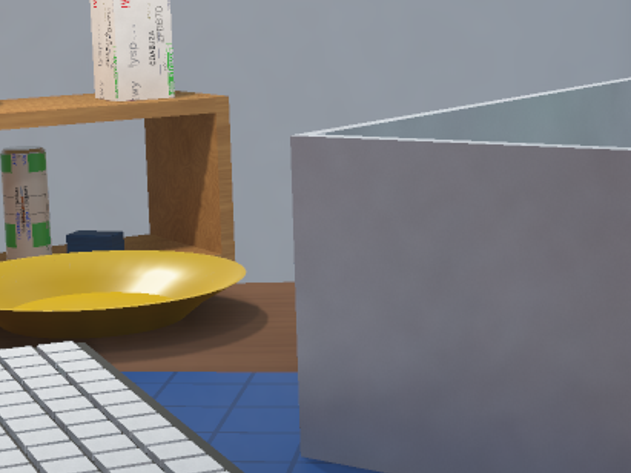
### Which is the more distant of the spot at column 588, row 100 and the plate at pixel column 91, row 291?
The plate at pixel column 91, row 291.

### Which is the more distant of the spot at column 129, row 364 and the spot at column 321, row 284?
The spot at column 129, row 364.

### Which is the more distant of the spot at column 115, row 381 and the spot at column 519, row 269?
The spot at column 115, row 381.

